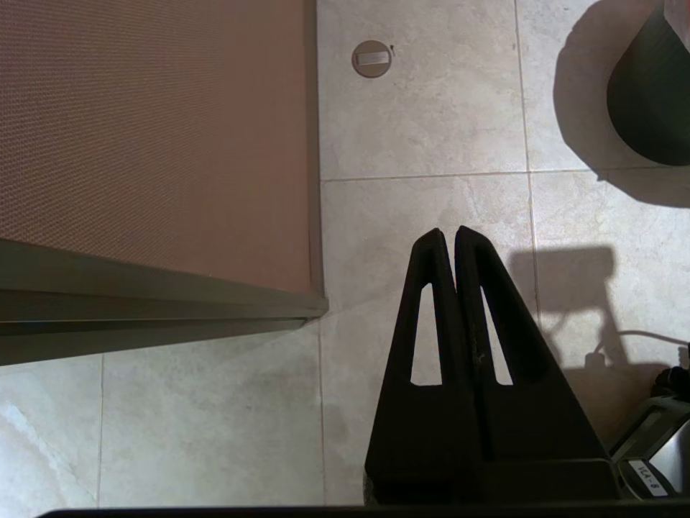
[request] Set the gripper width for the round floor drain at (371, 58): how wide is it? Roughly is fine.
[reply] 0.06 metres
